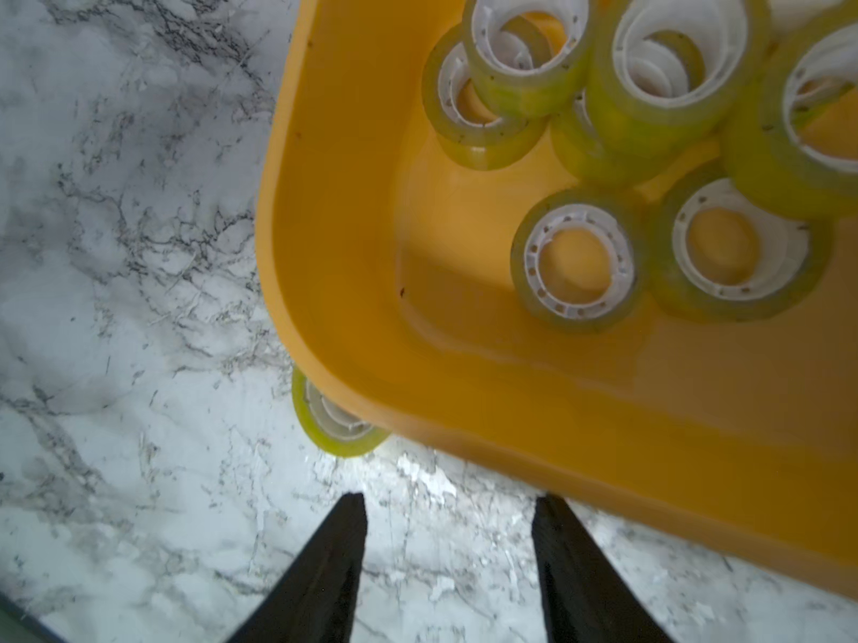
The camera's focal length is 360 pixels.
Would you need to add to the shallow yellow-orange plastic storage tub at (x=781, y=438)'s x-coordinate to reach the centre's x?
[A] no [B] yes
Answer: A
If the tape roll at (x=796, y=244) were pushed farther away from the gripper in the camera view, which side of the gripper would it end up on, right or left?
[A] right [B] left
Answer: A
